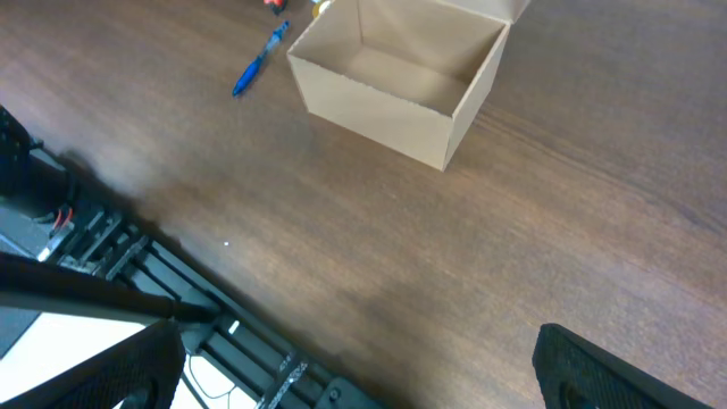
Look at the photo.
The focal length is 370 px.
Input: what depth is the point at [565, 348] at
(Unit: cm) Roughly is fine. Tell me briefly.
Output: In this image, the depth of the point at [565, 348] is roughly 8 cm.
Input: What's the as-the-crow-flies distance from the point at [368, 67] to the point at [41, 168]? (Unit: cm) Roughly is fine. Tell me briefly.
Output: The real-world distance between the point at [368, 67] and the point at [41, 168] is approximately 40 cm.
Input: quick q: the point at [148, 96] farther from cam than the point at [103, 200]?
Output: Yep
